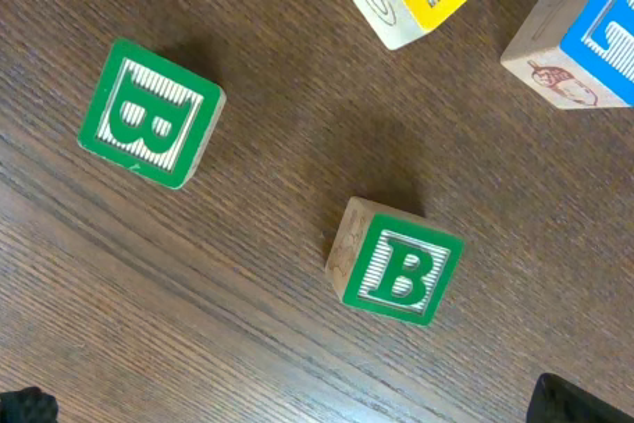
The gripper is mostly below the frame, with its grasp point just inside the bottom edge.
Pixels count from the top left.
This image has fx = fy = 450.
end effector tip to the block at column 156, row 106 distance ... 8.3 centimetres
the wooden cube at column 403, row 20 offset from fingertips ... Right: 3.6 centimetres, up: 7.5 centimetres, forward: 7.1 centimetres
